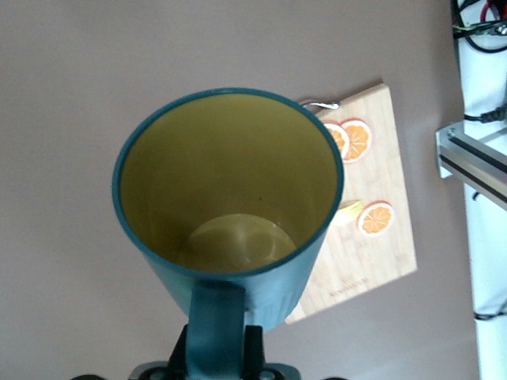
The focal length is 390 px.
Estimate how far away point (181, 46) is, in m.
0.409
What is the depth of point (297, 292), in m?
0.150
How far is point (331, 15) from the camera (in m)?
0.422
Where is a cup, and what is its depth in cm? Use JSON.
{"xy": [228, 203], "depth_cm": 19.5}
